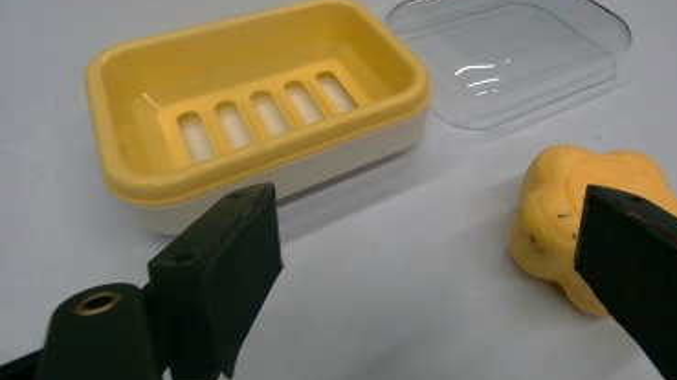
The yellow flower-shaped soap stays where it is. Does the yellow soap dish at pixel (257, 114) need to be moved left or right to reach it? right
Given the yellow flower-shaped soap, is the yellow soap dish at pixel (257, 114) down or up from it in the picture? up
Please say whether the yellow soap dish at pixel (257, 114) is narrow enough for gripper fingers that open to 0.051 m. No
